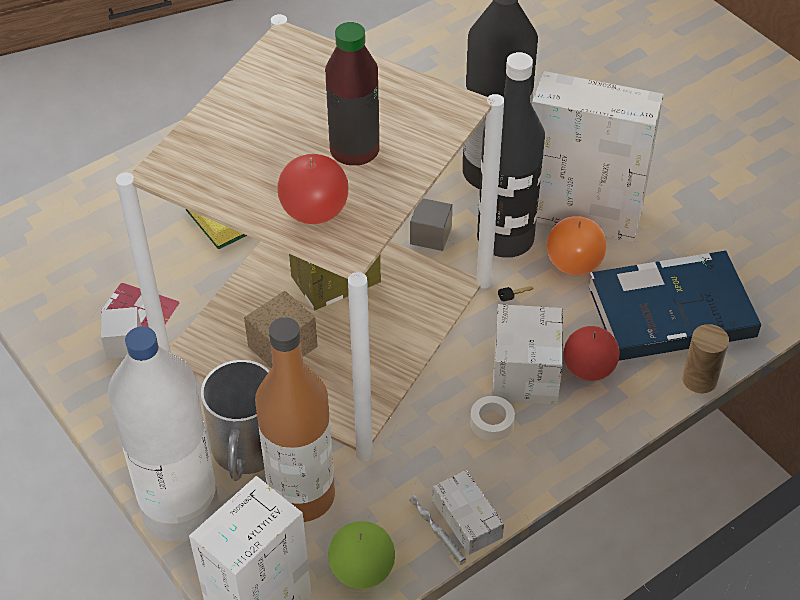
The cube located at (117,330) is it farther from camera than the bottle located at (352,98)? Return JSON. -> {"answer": true}
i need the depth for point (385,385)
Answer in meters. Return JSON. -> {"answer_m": 1.70}
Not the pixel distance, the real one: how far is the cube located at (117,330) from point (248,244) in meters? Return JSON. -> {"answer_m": 0.23}
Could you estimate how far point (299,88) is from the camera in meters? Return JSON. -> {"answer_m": 1.58}
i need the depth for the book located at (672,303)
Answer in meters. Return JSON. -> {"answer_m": 1.76}
